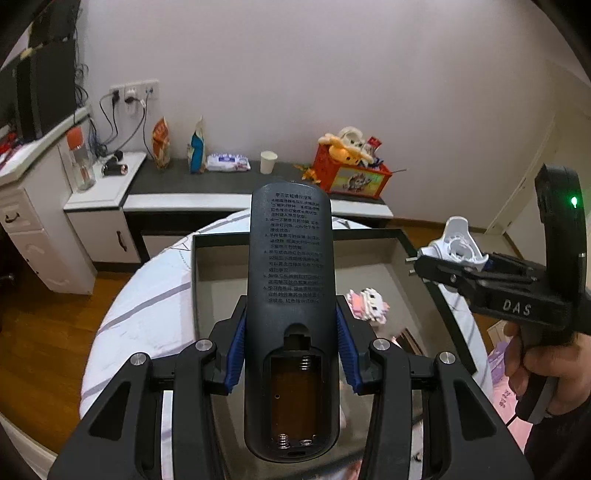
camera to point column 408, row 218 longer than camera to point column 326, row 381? yes
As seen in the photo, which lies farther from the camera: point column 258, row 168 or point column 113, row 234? point column 258, row 168
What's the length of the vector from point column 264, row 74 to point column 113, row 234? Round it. 91 cm
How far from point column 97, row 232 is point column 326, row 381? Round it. 103 cm
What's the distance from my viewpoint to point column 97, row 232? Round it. 69 cm
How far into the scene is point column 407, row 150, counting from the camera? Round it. 119 cm
